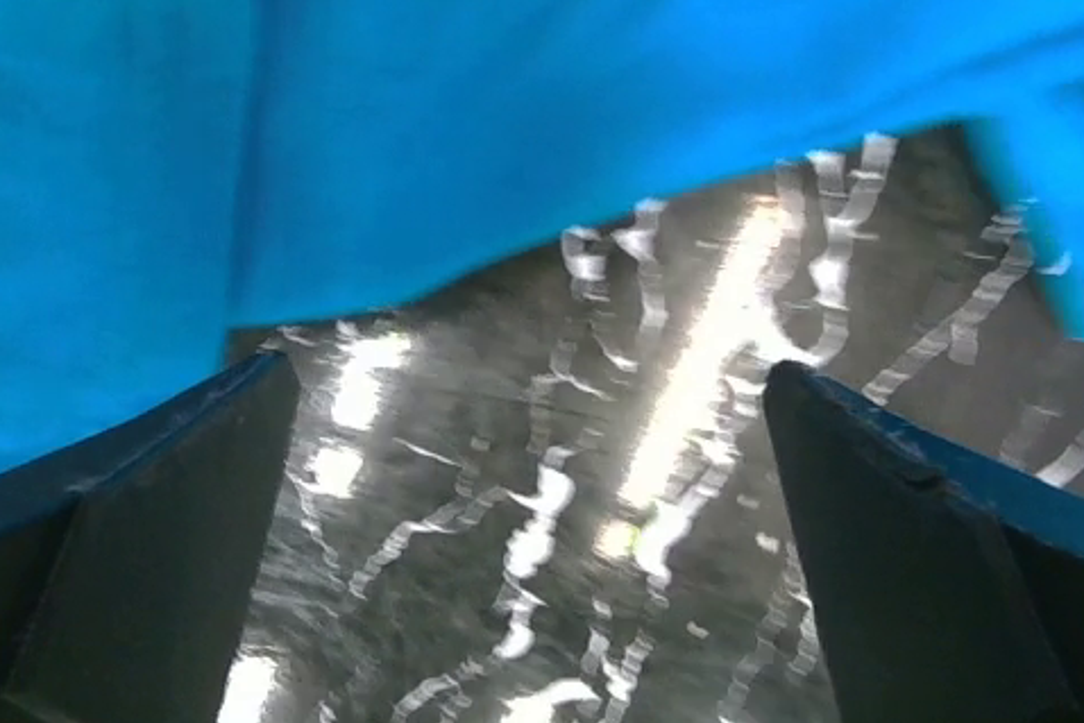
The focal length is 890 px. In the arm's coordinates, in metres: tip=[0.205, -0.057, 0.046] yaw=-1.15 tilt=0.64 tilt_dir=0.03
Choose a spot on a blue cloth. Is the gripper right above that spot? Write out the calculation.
Blue cloth: pixel (379, 16)
Spot straight below the gripper: (477, 309)
Gap right in the picture ≈ -0.019 m
Gap up in the picture ≈ 0.060 m
Picture right, in the arm's axes = (cos(yaw), sin(yaw)) = (cos(-1.15), sin(-1.15)) = (0.408, -0.913)
Picture up, in the arm's axes = (-sin(yaw), cos(yaw)) = (0.913, 0.408)
Move = gap right × picture right + gap up × picture up = -0.019 × (0.408, -0.913) + 0.060 × (0.913, 0.408) = (0.047, 0.042) m
Goal = tip + move = (0.205, -0.057) + (0.047, 0.042) = (0.252, -0.015) m
Length of the move = √(0.047² + 0.042²) = 0.063 m
Lined up (within 0.02 m)? 0.063 ≥ 0.02, so no
